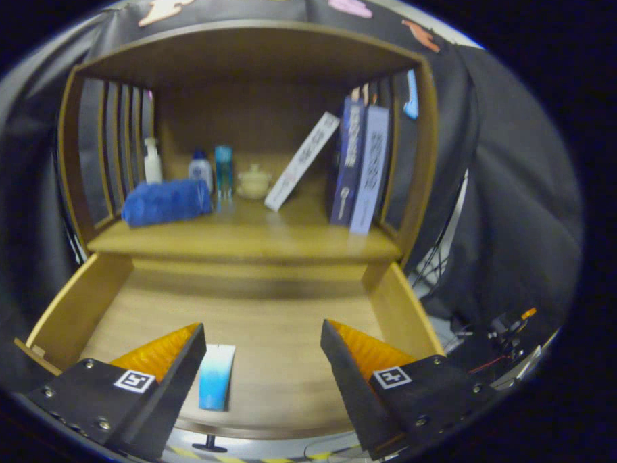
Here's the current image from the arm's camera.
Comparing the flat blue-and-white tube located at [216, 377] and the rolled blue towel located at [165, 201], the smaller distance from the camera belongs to the flat blue-and-white tube.
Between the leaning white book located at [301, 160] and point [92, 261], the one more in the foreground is point [92, 261].
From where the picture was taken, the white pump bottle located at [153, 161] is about 41.3 cm away.
